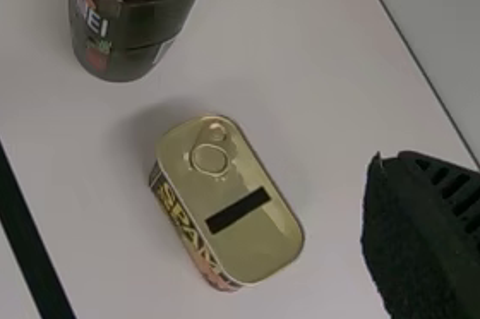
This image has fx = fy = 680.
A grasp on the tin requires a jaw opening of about 2.5 inches.
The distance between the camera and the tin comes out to 15.3 inches.
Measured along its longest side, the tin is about 4.0 inches.
